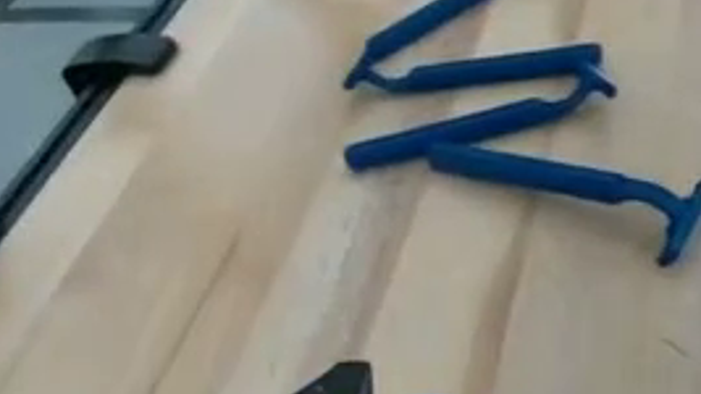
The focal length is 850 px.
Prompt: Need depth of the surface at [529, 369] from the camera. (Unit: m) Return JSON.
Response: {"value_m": 0.272}

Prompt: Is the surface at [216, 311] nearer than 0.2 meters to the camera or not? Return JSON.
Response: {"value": false}

